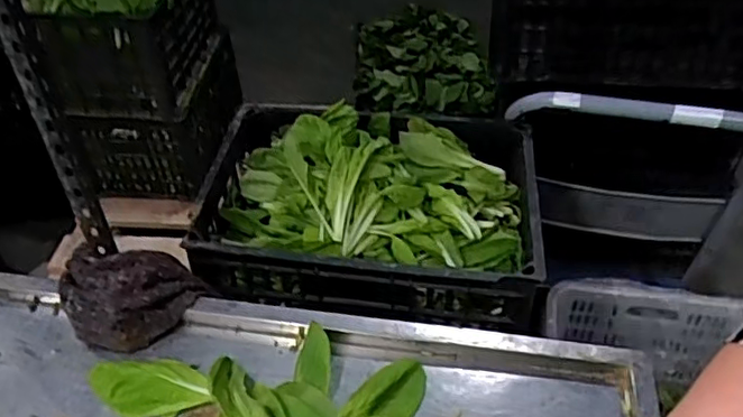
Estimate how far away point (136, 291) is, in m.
0.62
